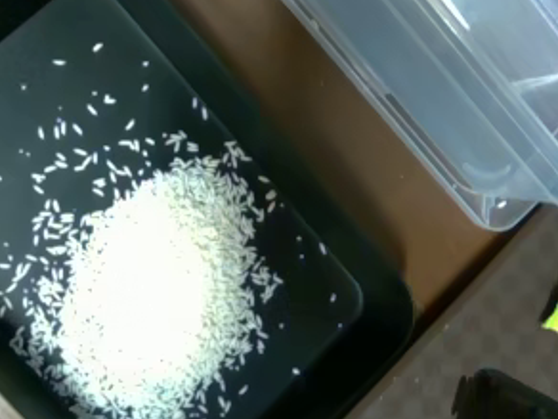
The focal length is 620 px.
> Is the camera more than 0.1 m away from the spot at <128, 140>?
yes
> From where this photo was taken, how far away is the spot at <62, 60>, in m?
0.318 m
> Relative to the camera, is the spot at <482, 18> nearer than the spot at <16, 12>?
no
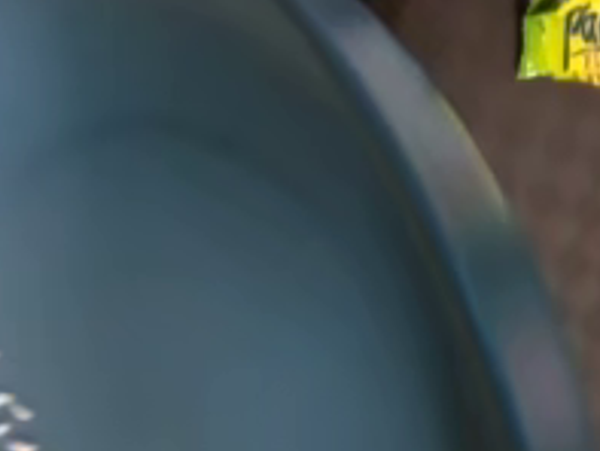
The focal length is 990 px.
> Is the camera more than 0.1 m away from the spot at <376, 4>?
yes
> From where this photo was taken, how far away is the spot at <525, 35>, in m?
0.314 m
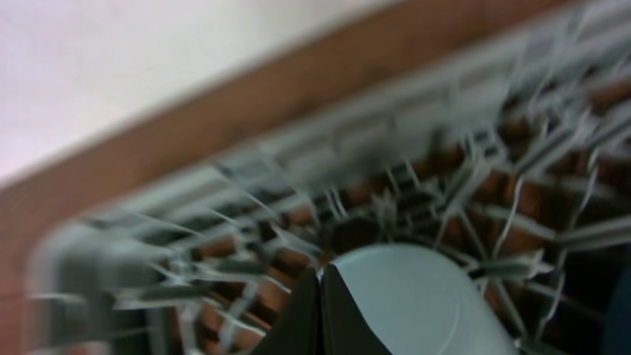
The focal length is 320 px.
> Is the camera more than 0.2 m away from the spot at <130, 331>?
yes
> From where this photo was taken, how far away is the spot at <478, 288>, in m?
0.214 m
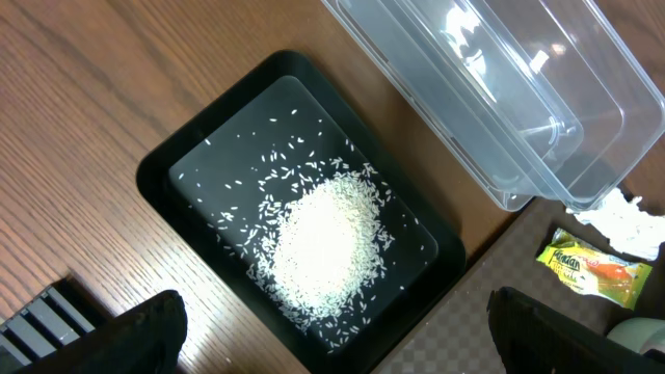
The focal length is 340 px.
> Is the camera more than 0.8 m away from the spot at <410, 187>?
no
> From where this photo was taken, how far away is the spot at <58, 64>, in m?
0.310 m
